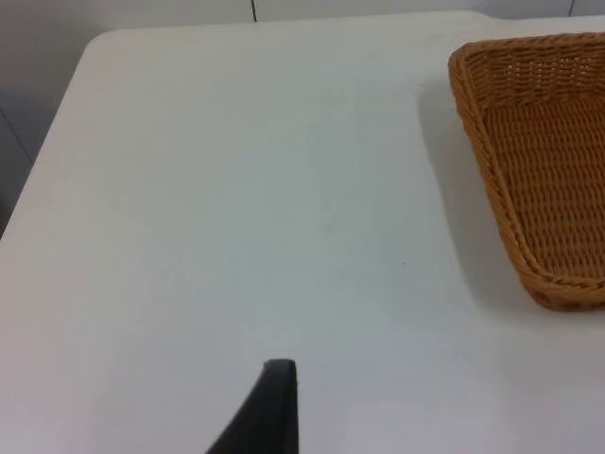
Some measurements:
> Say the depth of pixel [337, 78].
approximately 66.4 centimeters
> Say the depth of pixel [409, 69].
approximately 66.7 centimeters
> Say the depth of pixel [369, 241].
approximately 50.2 centimeters
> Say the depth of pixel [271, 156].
approximately 58.0 centimeters
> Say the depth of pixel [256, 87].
approximately 65.9 centimeters
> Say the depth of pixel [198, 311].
approximately 46.1 centimeters
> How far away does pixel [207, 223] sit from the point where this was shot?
approximately 52.4 centimeters
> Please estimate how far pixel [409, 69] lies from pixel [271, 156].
approximately 20.8 centimeters
